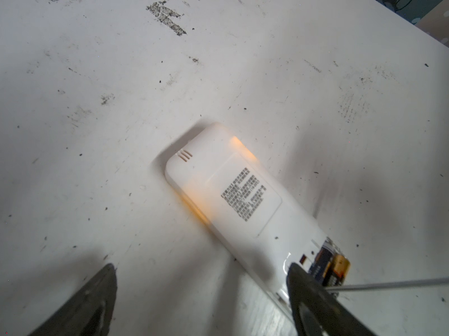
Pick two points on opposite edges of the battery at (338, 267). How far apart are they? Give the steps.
Real size ≈ 1.9 cm
Edge pixels: (331, 286), (344, 256)
Size in pixels = sqrt((344 - 331)^2 + (286 - 256)^2) = 33 px
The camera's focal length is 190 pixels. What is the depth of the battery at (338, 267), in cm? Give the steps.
Depth = focal length * real size / size in pixels = 190 * 1.9 / 33 = 10.9 cm
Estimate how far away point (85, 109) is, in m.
0.134
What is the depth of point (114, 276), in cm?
9.3
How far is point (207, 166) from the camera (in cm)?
11.9
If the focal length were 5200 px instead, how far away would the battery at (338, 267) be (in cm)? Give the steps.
Depth = focal length * real size / size in pixels = 5200 * 1.9 / 33 = 299.4 cm
